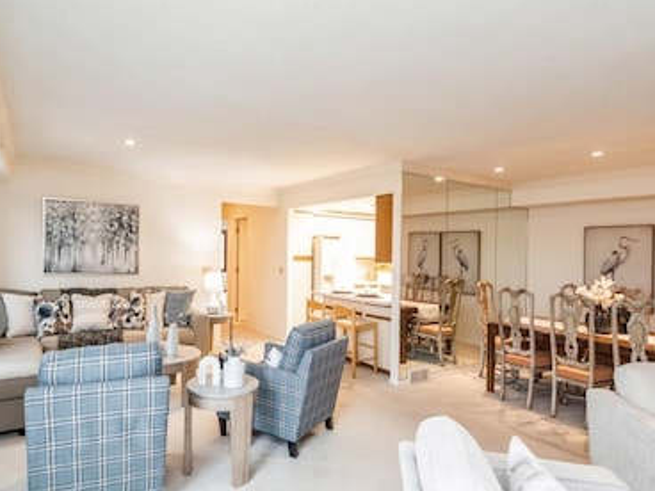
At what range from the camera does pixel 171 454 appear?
3.30 m

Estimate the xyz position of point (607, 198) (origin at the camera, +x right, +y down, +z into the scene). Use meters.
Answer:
(3.20, -0.58, 5.73)

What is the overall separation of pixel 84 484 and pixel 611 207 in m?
6.15

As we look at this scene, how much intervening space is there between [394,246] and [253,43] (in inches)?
135

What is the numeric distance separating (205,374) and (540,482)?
2110 mm

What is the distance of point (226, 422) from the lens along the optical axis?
12.2 feet

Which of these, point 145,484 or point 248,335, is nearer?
point 145,484

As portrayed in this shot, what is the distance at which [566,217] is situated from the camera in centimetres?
645

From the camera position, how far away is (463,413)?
4.45 m

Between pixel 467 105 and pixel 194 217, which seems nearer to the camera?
pixel 467 105

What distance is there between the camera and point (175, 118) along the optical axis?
3395 mm

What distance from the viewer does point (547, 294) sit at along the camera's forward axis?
21.8 ft

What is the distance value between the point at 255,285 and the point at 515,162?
453cm

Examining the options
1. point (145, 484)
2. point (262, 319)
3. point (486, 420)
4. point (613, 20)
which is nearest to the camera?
point (613, 20)

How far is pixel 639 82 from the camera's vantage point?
2792mm

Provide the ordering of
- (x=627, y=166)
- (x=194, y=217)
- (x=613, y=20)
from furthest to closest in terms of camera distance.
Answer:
(x=194, y=217)
(x=627, y=166)
(x=613, y=20)

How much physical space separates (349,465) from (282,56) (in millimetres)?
2639

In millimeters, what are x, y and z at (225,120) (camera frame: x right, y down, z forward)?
(-797, -969, 3450)

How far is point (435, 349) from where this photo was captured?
589cm

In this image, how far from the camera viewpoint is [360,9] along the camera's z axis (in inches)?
74.2

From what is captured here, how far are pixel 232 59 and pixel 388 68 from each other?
0.85 metres

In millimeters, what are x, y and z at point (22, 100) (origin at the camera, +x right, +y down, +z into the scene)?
(-2112, -1003, 2966)

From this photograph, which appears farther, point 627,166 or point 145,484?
point 627,166
